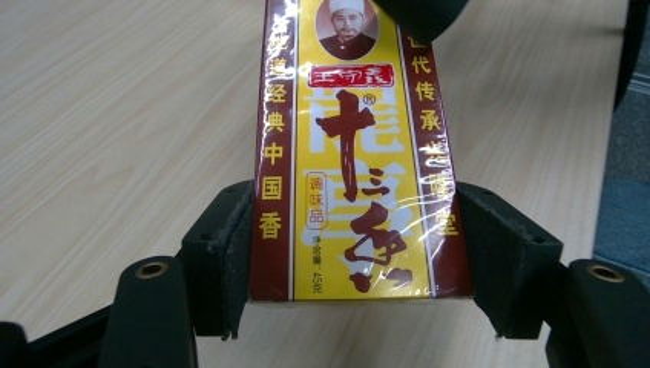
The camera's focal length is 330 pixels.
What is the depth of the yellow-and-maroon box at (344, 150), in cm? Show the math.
Real span ≈ 5.0 cm
Edges: (258, 150), (448, 150)
Apparent span = 448 - 258 = 190 px
Distance from the camera = focal length · real span / apparent span = 330 · 5.0 / 190 = 8.7 cm
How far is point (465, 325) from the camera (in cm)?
13.9
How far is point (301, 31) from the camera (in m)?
0.101
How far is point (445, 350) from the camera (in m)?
0.135
